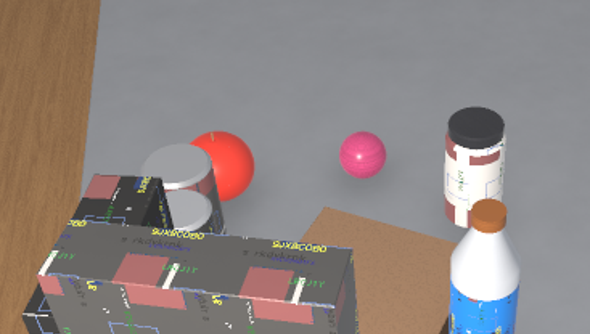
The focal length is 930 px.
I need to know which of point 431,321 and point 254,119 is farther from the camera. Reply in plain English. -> Point 254,119 sits farther back.
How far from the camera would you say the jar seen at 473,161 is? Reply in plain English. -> Around 970 millimetres.
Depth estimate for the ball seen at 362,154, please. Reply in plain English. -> It's 1085 millimetres away.
